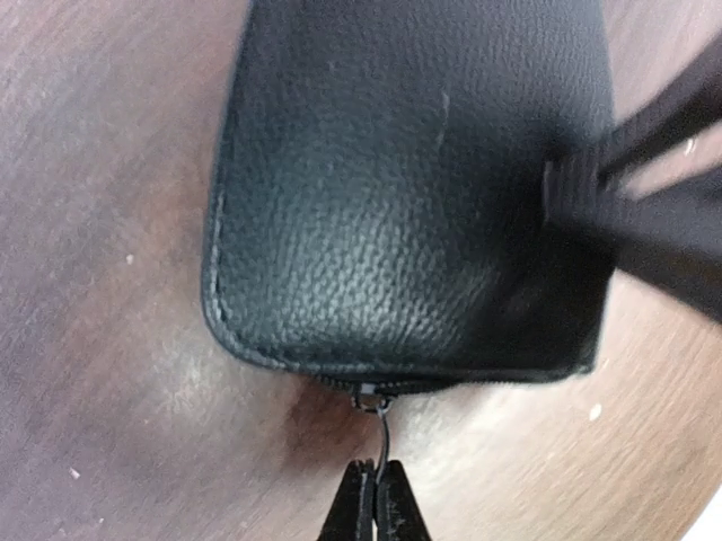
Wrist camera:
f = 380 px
Give me the range from the camera to the surface at (531, 67).
9.9cm
Give me the range from the camera to the surface at (425, 378).
9.7cm
Give me the range from the camera to the surface at (633, 73).
11.3cm
Give me the range from the camera to the surface at (608, 147).
7.3cm
Give me the range from the camera to the surface at (263, 267).
9.2cm
Give me the range from the camera to the surface at (505, 151).
9.9cm
